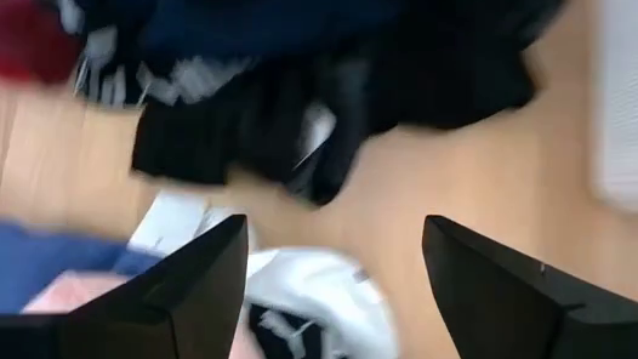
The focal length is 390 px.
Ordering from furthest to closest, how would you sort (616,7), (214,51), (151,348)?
(616,7), (214,51), (151,348)

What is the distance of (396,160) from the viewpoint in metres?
0.286

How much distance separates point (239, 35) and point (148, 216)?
13.6cm

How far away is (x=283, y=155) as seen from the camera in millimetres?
228

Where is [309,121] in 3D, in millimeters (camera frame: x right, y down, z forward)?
(-6, -34, 230)

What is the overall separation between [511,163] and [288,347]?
203mm

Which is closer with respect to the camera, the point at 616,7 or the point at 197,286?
the point at 197,286

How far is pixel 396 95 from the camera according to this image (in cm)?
26.6

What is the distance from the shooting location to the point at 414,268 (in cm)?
28.1

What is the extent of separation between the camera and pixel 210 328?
0.075 metres

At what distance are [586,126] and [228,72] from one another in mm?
264

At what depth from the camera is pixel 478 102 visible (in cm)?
27.8

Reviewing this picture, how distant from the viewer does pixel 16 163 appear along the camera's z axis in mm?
260

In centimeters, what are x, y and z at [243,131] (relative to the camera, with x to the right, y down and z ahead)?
(-4.5, -2.9, 23.2)

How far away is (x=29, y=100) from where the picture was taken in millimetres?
265

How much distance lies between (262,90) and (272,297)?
128 millimetres

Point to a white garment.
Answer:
(313, 288)

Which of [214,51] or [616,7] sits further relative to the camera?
[616,7]
